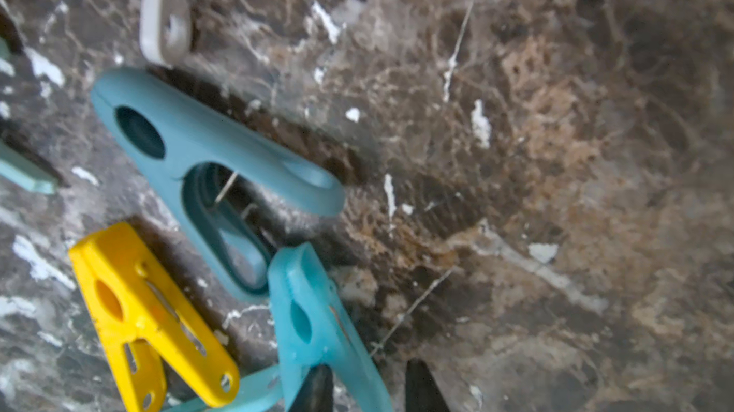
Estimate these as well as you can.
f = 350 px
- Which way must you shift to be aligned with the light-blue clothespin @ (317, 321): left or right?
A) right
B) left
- B
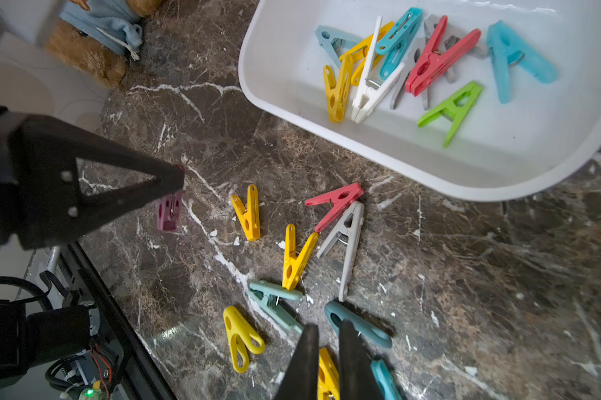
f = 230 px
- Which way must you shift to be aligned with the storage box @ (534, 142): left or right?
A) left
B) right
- B
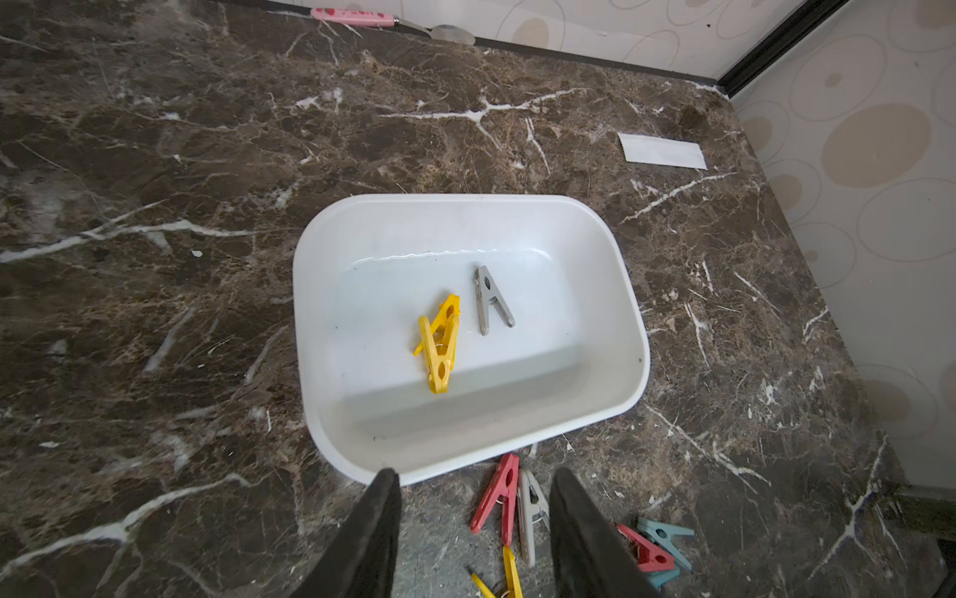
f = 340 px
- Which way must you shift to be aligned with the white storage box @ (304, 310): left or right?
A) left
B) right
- A
